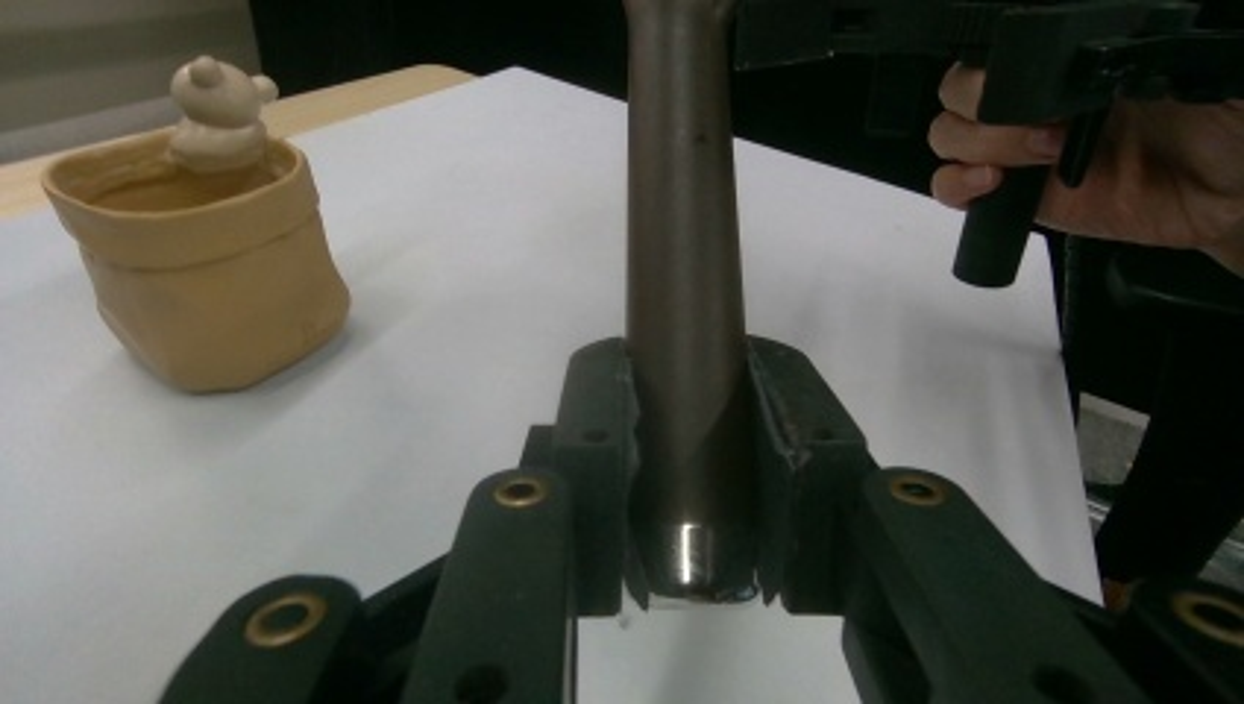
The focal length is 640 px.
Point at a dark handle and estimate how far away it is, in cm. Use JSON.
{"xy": [990, 242], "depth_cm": 24.8}
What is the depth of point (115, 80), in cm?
129.2
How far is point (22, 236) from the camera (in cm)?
29.3
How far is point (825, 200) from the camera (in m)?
0.49
